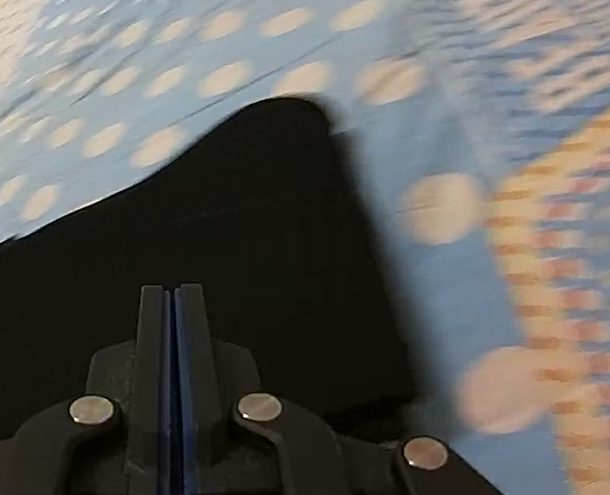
Need to know the nearer one: the black pants near x=121, y=260 or the surface at x=521, y=430. Answer in a sentence.
Answer: The nearer one is the surface at x=521, y=430.
Pick the nearer of the surface at x=143, y=39 and the surface at x=245, y=291. Answer in a sentence.
Answer: The surface at x=245, y=291 is in front.
Let me know the depth of the surface at x=460, y=304. In cm, please. Tell me briefly.
Answer: Around 18.0 cm.
